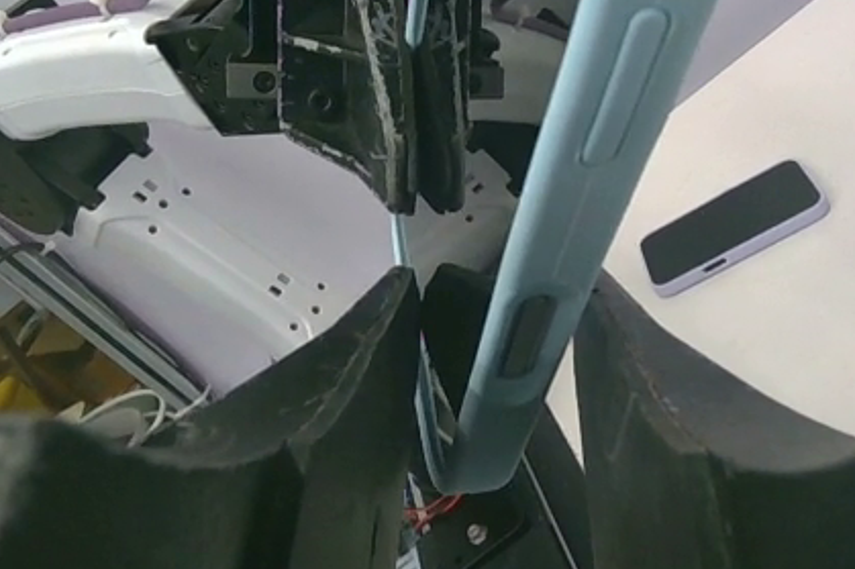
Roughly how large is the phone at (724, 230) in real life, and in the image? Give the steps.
Real size ≈ 14.4 cm
Edges: (649, 271), (813, 184)
Size in the image = √((813 − 649)² + (271 − 184)²) = 186 px
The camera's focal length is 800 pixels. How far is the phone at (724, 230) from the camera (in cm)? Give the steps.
Depth = focal length × real size ÷ size in the image = 800 × 14.4 ÷ 186 = 61.9 cm
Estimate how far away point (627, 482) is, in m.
0.084
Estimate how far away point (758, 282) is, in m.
0.588
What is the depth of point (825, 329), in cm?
52.0
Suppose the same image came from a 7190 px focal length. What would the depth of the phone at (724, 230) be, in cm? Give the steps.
Depth = focal length × real size ÷ size in the image = 7190 × 14.4 ÷ 186 = 556.6 cm
